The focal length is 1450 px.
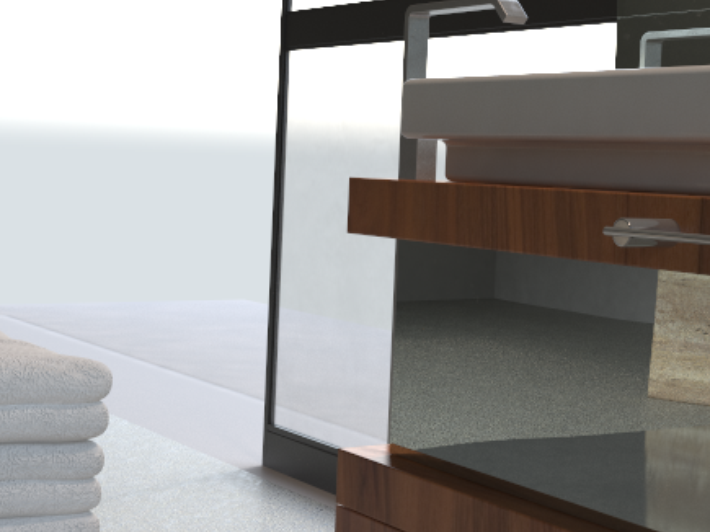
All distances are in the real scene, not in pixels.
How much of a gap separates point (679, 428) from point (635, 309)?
15cm

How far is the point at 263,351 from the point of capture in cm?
555

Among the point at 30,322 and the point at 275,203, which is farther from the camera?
the point at 30,322

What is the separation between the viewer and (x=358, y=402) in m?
8.41

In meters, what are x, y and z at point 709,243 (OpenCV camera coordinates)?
(0.35, -0.02, 1.42)

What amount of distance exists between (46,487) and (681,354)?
109 cm

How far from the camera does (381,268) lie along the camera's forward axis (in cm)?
553

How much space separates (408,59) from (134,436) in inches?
70.3

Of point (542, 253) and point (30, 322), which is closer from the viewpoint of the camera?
point (542, 253)

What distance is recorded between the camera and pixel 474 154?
2055 mm

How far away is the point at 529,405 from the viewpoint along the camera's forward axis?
186cm

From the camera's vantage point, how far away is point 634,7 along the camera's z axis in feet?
7.49

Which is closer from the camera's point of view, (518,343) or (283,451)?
(518,343)

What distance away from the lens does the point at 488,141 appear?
2.01 m

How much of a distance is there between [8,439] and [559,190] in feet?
3.80

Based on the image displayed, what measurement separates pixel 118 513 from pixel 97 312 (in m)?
3.76

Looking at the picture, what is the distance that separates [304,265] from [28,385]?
17.3 ft

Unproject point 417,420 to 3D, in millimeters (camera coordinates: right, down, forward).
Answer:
(89, 218, 2075)

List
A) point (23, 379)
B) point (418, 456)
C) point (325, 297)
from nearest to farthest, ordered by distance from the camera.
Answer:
point (23, 379), point (418, 456), point (325, 297)

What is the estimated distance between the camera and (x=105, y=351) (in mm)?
5391

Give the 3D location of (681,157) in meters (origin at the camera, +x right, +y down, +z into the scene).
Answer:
(0.39, -0.13, 1.71)

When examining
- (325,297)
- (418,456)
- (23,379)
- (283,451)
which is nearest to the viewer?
(23,379)

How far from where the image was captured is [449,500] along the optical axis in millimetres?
1926
